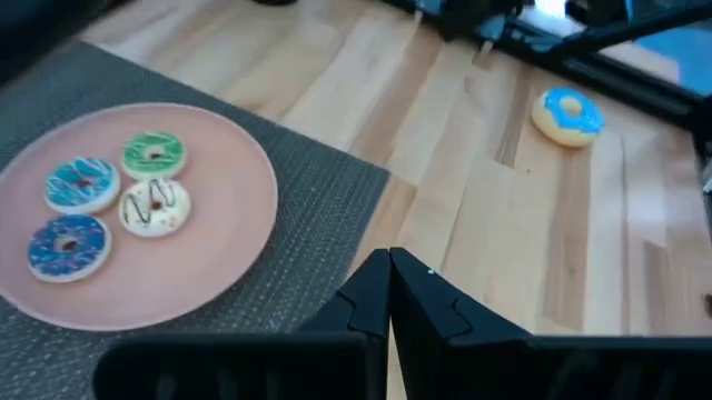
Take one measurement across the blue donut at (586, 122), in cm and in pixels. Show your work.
True size ~ 7.7 cm
Opposite edges: (544, 102), (603, 117)
Apparent size = sqrt((603 - 544)**2 + (117 - 102)**2) = 61 px
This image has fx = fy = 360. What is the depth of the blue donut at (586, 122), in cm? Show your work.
Depth = focal length * true size / apparent size = 360 * 7.7 / 61 = 45.4 cm
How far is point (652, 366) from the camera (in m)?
0.035
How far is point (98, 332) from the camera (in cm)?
23.9
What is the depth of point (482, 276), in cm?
31.9
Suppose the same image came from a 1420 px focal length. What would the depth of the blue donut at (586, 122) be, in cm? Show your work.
Depth = focal length * true size / apparent size = 1420 * 7.7 / 61 = 179.2 cm
